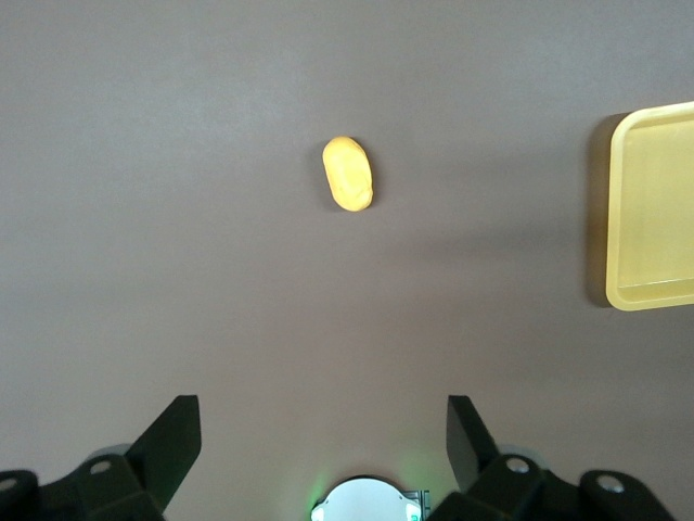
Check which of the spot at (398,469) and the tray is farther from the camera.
Farther: the spot at (398,469)
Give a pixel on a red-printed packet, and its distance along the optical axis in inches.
I can't tell, because I don't see any red-printed packet.
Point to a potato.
(347,173)
